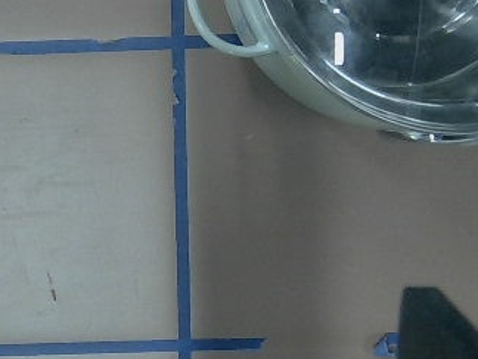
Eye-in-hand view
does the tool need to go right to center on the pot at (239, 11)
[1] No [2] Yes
[2]
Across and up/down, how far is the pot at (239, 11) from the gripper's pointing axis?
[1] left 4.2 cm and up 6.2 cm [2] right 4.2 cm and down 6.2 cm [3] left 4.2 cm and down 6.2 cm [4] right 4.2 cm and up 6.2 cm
[4]
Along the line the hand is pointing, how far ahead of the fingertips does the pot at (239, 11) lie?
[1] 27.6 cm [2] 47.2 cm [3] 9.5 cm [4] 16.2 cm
[1]
